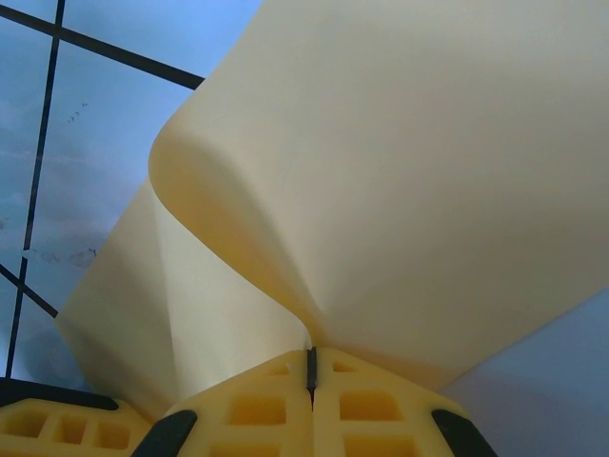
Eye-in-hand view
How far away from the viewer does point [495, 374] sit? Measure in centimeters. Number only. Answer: 7.8
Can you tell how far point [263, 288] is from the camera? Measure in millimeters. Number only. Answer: 101
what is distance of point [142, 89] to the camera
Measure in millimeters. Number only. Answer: 112
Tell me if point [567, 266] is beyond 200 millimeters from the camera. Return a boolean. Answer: false
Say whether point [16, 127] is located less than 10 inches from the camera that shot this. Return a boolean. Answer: true
